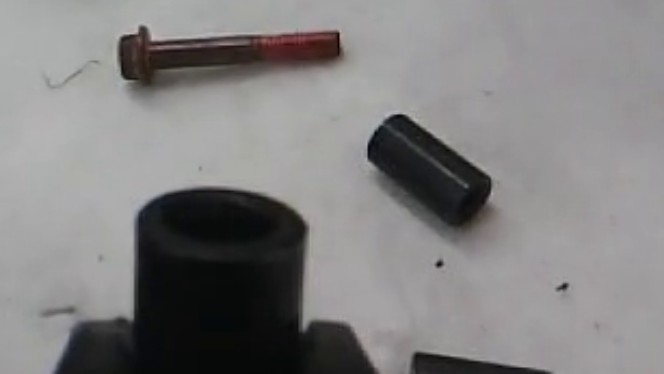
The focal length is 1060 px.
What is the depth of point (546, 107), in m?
0.323
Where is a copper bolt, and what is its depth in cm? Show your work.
Pixel: (143, 57)
Edge pixels: (120, 55), (340, 55)
Apparent size = 340 - 120 = 220 px
Actual size ≈ 7.2 cm
Distance = focal length × actual size / apparent size = 1060 × 7.2 / 220 = 34.7 cm
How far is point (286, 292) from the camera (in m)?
0.107
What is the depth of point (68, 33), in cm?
37.8
